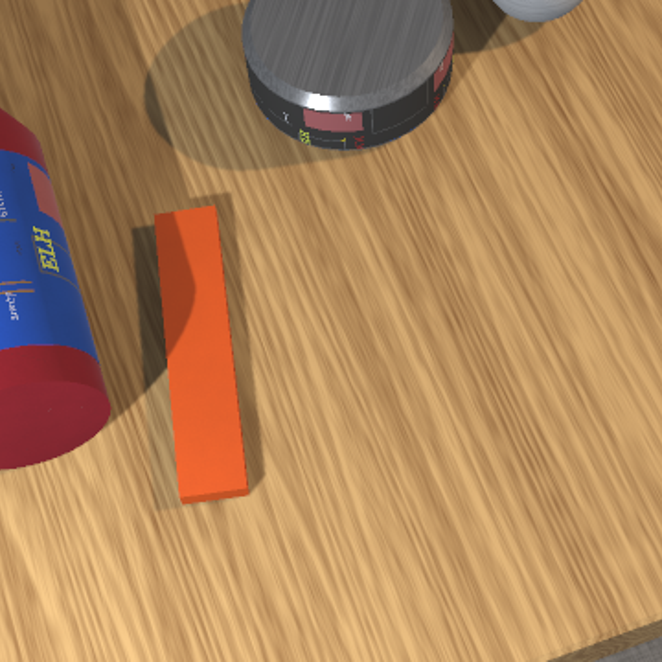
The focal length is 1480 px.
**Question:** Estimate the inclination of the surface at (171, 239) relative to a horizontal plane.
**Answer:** 0°

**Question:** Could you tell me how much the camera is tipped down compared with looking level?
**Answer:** 63°

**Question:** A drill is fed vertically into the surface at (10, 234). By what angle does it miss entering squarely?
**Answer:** 29°

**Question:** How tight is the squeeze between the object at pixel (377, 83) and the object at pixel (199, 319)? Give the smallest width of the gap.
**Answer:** 4.4 cm

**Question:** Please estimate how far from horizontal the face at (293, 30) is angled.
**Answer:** 0°

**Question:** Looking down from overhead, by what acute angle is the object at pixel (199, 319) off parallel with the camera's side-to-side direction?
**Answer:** 82°

